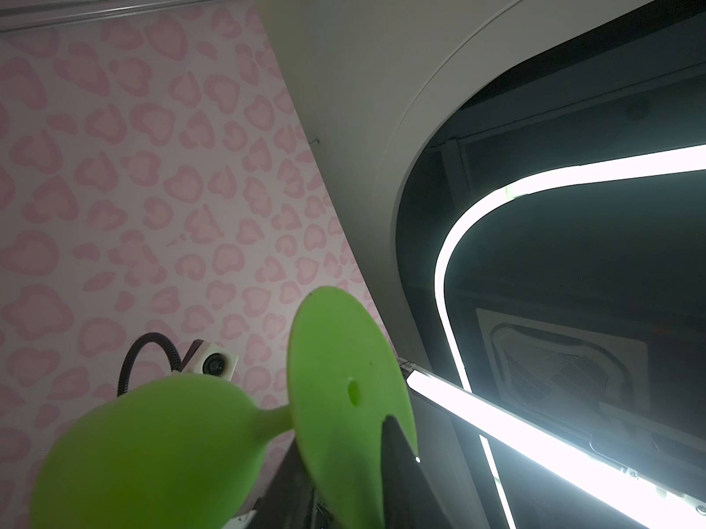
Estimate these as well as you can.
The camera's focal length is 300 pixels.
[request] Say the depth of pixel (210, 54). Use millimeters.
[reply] 610 millimetres
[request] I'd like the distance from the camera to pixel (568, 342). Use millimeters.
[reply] 1935 millimetres
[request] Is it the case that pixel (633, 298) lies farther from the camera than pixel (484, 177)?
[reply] no
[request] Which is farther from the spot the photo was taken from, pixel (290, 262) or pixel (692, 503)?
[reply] pixel (290, 262)
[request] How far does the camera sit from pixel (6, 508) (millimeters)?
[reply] 486 millimetres
